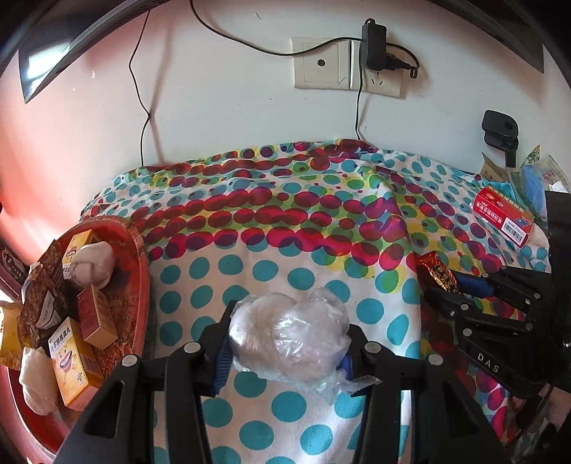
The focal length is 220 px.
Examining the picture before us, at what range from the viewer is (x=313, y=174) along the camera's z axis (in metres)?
0.30

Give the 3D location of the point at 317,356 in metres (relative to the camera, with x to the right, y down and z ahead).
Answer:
(0.014, 0.045, 0.081)

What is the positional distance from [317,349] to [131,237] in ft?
0.69

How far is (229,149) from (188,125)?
0.288ft

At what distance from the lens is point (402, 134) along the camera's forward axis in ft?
0.99

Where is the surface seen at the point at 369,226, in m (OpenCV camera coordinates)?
(0.099, -0.023, 0.233)

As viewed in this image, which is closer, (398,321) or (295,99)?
(398,321)

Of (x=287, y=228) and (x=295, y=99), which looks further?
(x=295, y=99)

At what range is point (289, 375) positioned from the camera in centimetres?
8.1

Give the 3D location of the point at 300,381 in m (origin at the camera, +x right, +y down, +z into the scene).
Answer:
(0.008, 0.057, 0.080)

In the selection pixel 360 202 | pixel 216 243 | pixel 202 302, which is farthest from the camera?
pixel 360 202

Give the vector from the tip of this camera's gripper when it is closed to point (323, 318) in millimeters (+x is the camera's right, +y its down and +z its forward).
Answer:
(18, -4, -41)

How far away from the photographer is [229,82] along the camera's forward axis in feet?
0.85

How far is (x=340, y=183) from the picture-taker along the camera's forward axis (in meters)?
0.29

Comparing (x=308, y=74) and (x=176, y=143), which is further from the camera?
(x=176, y=143)

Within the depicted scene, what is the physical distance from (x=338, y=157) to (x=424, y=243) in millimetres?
186

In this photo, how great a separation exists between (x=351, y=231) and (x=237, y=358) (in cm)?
18.3

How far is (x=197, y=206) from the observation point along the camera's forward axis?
0.27 metres

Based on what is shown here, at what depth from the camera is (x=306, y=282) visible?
19.3cm

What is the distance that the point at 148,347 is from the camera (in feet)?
0.49

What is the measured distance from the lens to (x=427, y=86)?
22.3 cm

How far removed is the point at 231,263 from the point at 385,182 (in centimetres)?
21.4

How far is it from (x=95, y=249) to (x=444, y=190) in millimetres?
493

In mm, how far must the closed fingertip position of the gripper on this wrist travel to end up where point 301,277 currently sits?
69

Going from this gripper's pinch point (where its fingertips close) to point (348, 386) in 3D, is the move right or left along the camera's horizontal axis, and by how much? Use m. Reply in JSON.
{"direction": "right", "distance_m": 0.025}

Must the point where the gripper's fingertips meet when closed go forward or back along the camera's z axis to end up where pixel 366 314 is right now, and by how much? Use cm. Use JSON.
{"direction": "forward", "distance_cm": 3.7}

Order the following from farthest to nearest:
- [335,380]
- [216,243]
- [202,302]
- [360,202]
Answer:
1. [360,202]
2. [216,243]
3. [202,302]
4. [335,380]
